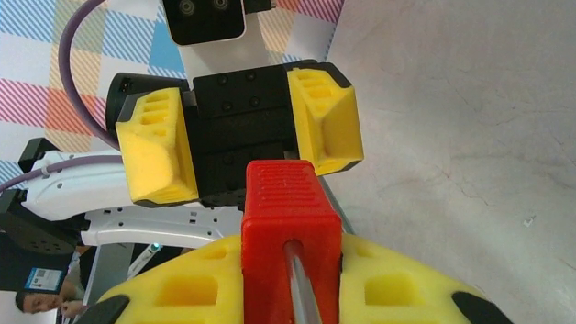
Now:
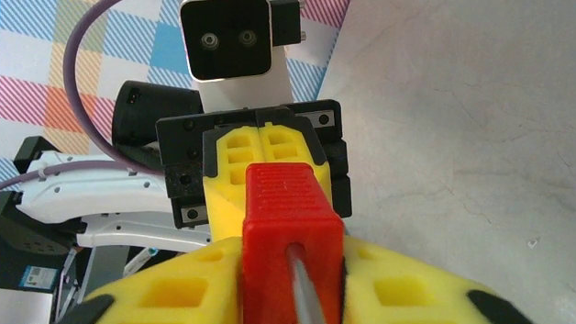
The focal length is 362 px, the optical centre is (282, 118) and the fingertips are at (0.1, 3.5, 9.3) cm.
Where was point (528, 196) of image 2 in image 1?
[523, 176]
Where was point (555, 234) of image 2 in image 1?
[549, 211]
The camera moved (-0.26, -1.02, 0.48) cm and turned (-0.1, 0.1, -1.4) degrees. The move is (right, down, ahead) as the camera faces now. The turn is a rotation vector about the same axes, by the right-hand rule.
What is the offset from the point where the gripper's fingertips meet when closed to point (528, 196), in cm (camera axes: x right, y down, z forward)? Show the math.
Match in image 1: (523, 176)
Lens distortion: small
With the camera's turn undone = (523, 176) rotated by (0.1, -0.1, 1.4) degrees = (521, 181)
Parallax in y = 181 - 196 = -15 px
Pixels from centre = 181 - 118 = 63 px
Depth = (focal length * move down - pixels from centre * move ahead) / parallax = (362 * (-1.02) - 63 * 0.48) / (-15) = (-369.24 - 30.24) / (-15) = -399.48 / (-15) = 26.6 cm
Right of the camera ≈ 18.3 cm
Down from the camera ≈ 5.8 cm
From the fingertips = (right, down, depth) - fingertips = (18.3, 5.8, 26.6) - (0.1, 3.5, 9.3) = (18.2, 2.3, 17.3) cm
Would the fingertips close on that exact spot? no
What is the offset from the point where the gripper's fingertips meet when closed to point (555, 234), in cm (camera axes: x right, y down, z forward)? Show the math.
Match in image 1: (549, 211)
Lens distortion: small
With the camera's turn undone = (549, 211) rotated by (0.1, -0.1, 1.4) degrees = (546, 217)
Parallax in y = 217 - 234 = -17 px
Pixels from centre = 217 - 118 = 99 px
Depth = (focal length * move down - pixels from centre * move ahead) / parallax = (362 * (-1.02) - 99 * 0.48) / (-17) = (-369.24 - 47.52) / (-17) = -416.76 / (-17) = 24.5 cm
Right of the camera ≈ 18.7 cm
Down from the camera ≈ 7.9 cm
From the fingertips = (right, down, depth) - fingertips = (18.7, 7.9, 24.5) - (0.1, 3.5, 9.3) = (18.6, 4.4, 15.2) cm
Would the fingertips close on that exact spot? no
